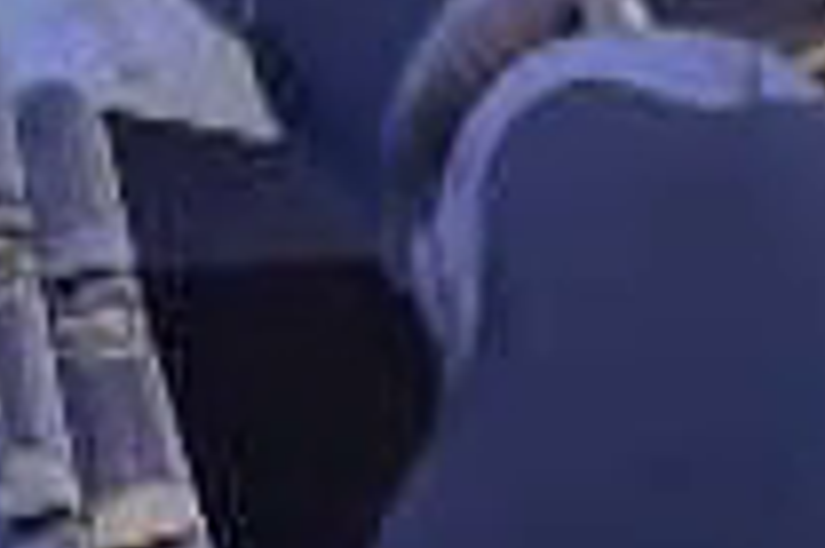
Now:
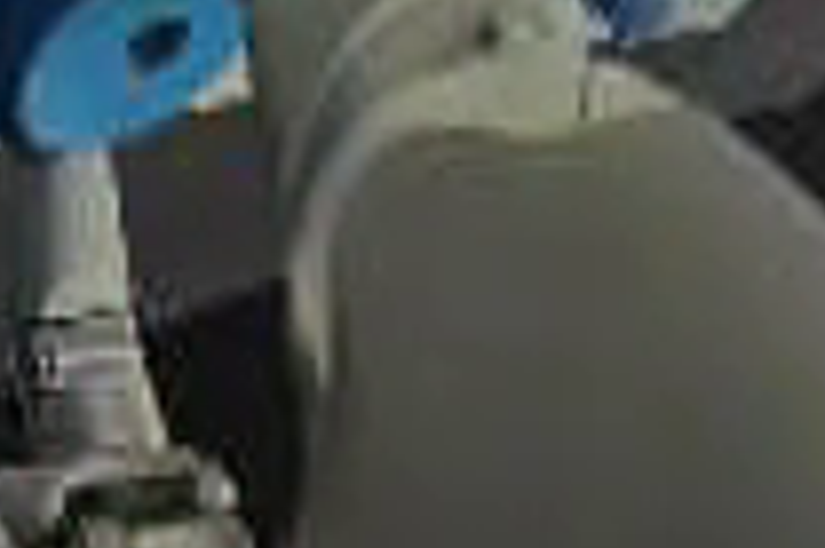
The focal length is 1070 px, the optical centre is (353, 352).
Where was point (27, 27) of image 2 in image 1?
out of view
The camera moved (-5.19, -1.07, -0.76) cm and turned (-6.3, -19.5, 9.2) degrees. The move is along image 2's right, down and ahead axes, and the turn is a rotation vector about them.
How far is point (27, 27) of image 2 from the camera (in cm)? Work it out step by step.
Same point in image 1: out of view, so can't triangulate
Estimated depth ≈ 11.1 cm
